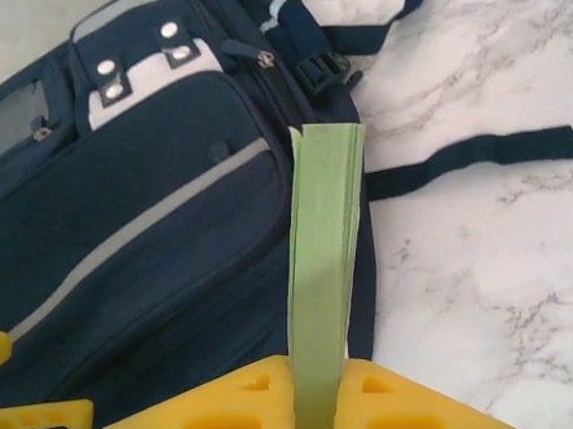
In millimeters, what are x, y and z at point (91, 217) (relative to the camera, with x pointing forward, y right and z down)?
(329, -123, 2)

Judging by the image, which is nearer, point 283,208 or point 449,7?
point 283,208

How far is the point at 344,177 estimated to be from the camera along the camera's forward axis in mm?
87

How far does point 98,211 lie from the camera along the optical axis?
0.328 m

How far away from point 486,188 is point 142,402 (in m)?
0.244

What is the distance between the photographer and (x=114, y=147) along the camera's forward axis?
349mm

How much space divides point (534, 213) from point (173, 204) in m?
0.219

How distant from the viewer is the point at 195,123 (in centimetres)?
33.0

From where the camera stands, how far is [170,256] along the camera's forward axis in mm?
289

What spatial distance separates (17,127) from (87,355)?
0.843 feet

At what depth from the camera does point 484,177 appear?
0.331m

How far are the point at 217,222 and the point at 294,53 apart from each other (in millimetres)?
168

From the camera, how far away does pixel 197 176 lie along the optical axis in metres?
0.306

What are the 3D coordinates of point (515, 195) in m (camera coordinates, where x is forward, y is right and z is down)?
(0.318, 0.146, -0.012)

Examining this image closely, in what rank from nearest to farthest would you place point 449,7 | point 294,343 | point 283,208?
1. point 294,343
2. point 283,208
3. point 449,7

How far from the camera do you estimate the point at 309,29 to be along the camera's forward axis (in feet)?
1.281

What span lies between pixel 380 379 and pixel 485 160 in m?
0.276

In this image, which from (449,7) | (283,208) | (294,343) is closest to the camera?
(294,343)

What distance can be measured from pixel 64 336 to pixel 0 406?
55 mm

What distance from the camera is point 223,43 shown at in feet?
1.243

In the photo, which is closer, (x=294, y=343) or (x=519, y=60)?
(x=294, y=343)

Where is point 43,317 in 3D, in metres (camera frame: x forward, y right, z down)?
(0.306, -0.141, 0.060)
